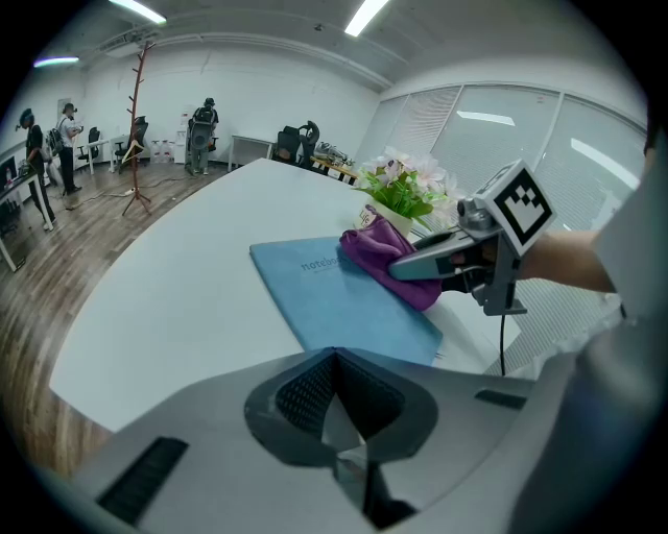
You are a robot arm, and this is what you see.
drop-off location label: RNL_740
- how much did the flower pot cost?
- Can't tell from a photo.
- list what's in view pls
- I can see a white table with a blue notebook, a purple cloth, a potted plant with pale flowers and a gripper with a black and white marker, plus a wooden coat stand, office chairs, desks and a few people behind.
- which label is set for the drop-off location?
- The drop-off location label is RNL_740.
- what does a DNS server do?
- It translates domain names into IP addresses so computers can find each other on a network.
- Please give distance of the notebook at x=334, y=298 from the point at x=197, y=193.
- About 31.7 cm.
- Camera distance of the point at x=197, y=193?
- About 22.6 cm.
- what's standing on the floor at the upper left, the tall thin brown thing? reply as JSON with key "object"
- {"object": "coat stand"}
